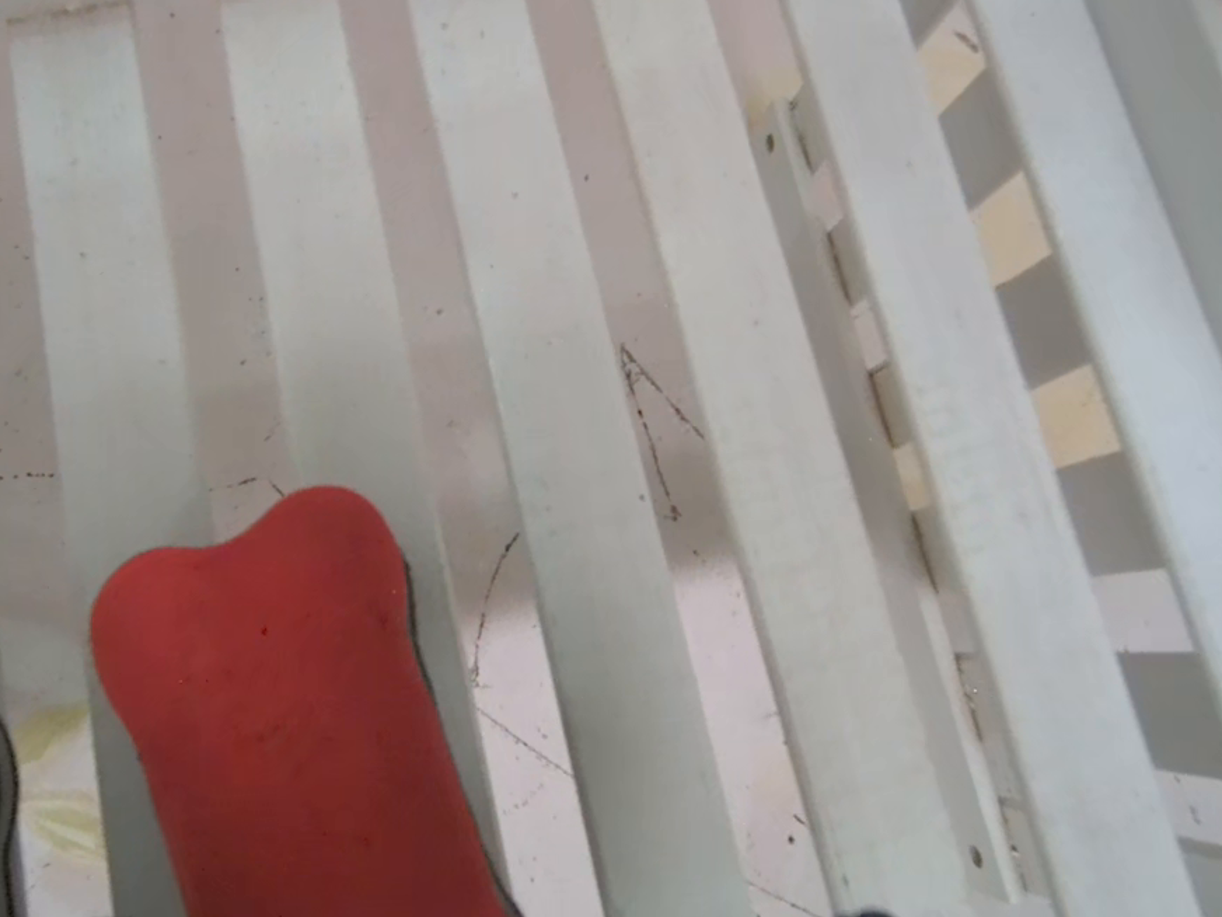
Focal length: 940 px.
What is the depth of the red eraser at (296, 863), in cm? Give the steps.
Physical span ≈ 3.2 cm
Edge pixels: (183, 902), (467, 805)
Apparent span = √((467 - 183)² + (902 - 805)²) = 300 px
Depth = focal length · physical span / apparent span = 940 · 3.2 / 300 = 10.0 cm
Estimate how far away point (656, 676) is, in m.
0.130
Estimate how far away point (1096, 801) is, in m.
0.131
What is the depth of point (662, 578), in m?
0.133
